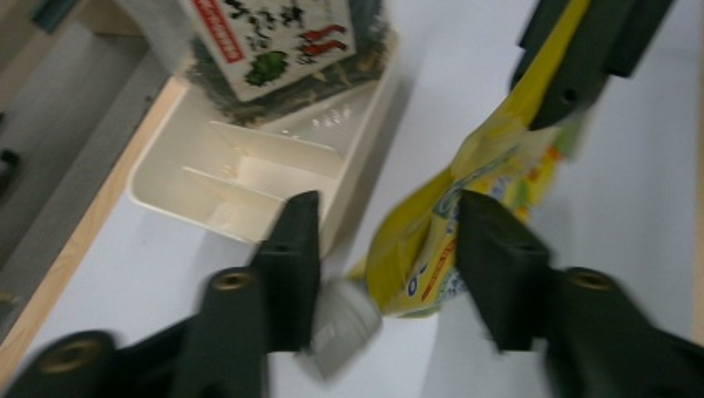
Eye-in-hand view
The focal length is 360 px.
I need the actual distance from the spot at x=5, y=88 to the spot at x=216, y=58, not the on-screen one. Measure in centimeters. Number only.
=> 127.3
distance camera the spot at x=484, y=368
Measure in centimeters. Number only.
=> 23.8
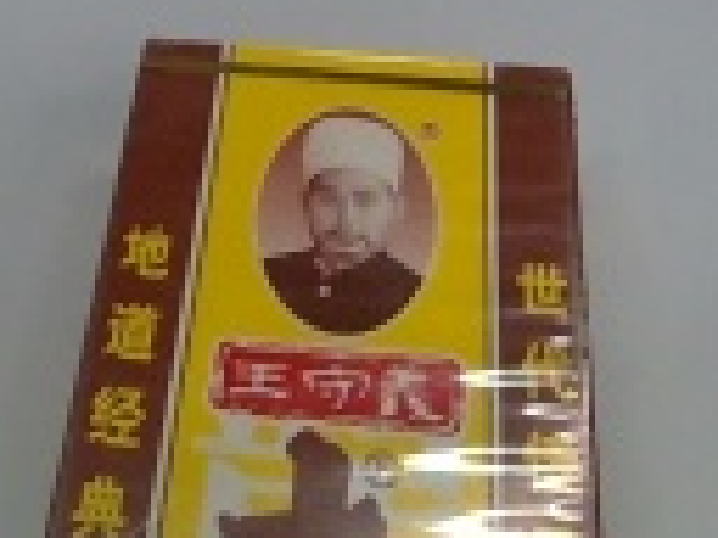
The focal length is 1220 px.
I need the actual distance from the brown-and-yellow box @ x=311, y=451 to the spot at x=715, y=283, not the on-screen one. Measure in centimeters. Number only.
=> 7.3
distance camera the brown-and-yellow box @ x=311, y=451
Measure in centimeters. Number only.
=> 13.7
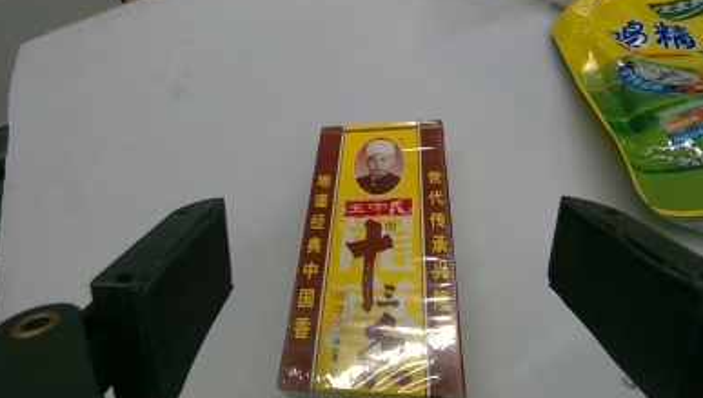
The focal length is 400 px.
I need the actual distance from the spot at x=689, y=306 to the spice box @ x=375, y=269, not the on-screen one. Measure in centimeters. Number only.
=> 9.5
distance camera the spice box @ x=375, y=269
Measure in centimeters. Number only.
=> 14.5
